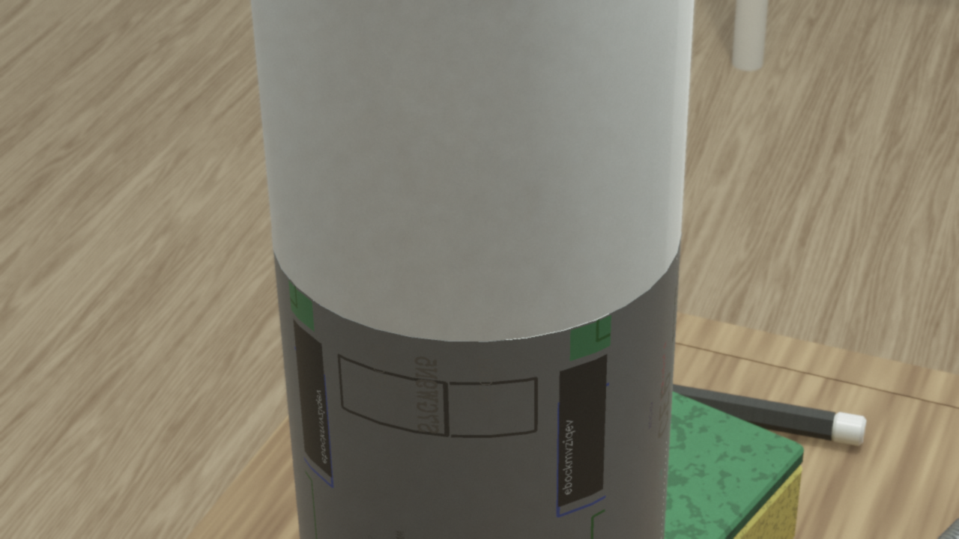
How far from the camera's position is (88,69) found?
1677 millimetres

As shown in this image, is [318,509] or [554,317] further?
[318,509]

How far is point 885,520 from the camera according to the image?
540mm

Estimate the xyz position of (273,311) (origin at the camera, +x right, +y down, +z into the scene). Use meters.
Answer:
(-0.153, 0.031, 1.343)

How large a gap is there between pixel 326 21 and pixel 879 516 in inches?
11.31

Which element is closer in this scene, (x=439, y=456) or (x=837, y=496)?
(x=439, y=456)

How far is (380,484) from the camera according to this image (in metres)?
0.381

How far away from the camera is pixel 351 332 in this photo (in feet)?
1.188

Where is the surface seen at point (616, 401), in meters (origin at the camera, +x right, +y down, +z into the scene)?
(0.028, 0.027, 0.376)

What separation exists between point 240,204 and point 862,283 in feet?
1.637

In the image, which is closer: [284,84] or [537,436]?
[284,84]

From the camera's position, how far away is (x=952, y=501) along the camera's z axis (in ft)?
1.794

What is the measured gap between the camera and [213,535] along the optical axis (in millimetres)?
539

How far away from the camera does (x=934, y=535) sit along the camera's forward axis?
534 millimetres

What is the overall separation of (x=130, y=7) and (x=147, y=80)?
161 mm

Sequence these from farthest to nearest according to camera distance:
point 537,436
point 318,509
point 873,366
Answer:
point 873,366 → point 318,509 → point 537,436

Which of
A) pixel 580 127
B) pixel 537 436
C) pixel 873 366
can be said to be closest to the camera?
pixel 580 127

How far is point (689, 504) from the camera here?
0.494 meters

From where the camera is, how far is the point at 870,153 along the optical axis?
1.527 m

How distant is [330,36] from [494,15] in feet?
0.104

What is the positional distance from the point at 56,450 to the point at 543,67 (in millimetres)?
948

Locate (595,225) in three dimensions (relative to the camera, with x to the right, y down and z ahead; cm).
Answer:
(2.2, -0.8, 34.7)

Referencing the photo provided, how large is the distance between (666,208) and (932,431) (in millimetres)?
245
